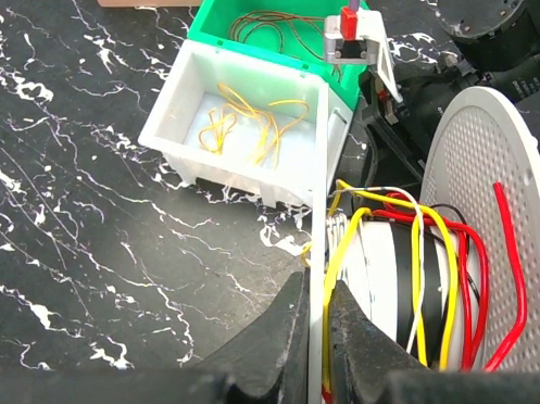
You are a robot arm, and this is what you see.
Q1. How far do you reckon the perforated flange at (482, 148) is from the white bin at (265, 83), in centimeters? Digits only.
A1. 35.4

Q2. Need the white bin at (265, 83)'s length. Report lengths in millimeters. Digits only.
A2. 186

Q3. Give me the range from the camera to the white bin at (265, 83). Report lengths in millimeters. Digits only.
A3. 483

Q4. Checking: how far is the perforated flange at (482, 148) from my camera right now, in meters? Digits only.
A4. 0.171

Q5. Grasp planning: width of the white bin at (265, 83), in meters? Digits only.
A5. 0.129

